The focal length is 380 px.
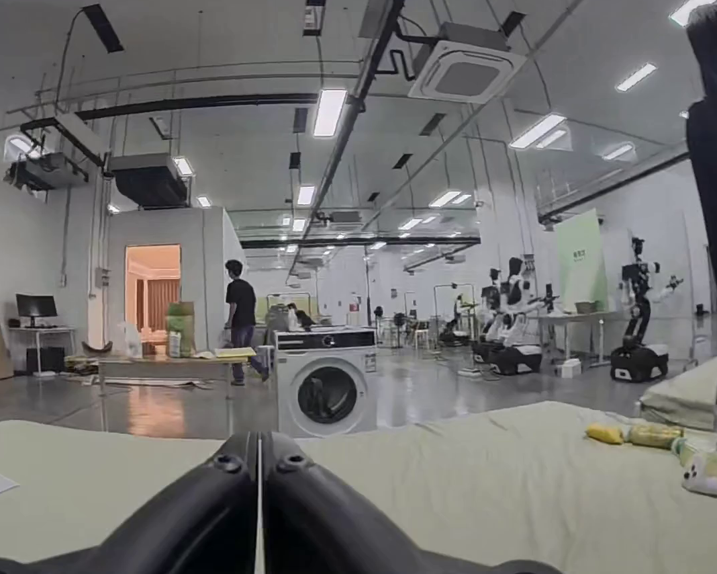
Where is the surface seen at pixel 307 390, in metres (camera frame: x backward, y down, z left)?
(-2.227, 0.625, 0.287)

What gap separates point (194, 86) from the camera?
577.0 cm

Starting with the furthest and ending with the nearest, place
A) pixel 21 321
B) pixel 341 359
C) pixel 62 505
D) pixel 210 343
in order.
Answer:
pixel 210 343, pixel 21 321, pixel 341 359, pixel 62 505

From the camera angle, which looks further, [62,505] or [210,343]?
[210,343]

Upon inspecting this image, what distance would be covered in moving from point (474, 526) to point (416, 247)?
28.344 ft

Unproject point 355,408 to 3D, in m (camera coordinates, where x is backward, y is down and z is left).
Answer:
(-2.191, 0.711, -0.003)

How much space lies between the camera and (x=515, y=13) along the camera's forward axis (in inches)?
190.67

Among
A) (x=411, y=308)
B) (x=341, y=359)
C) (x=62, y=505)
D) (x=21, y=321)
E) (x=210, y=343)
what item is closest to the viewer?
(x=62, y=505)

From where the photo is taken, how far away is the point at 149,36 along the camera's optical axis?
437.2 centimetres

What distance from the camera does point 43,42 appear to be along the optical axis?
141.64 inches

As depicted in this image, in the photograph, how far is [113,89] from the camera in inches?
203.46

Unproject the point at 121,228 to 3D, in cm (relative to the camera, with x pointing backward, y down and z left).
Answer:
(-627.9, -113.1, 453.9)

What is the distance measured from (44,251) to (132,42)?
12.802 ft

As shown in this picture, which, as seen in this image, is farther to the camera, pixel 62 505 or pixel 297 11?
pixel 297 11

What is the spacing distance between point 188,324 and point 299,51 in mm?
5510

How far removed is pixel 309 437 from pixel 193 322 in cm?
93.6

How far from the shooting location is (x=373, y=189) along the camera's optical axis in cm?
962.0

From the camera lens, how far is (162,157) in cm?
513.9

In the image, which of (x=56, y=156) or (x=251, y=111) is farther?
(x=251, y=111)

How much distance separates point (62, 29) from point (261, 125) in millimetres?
4796

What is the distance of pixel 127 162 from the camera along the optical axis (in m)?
4.97

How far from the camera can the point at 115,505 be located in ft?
1.76

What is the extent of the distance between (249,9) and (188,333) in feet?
16.33
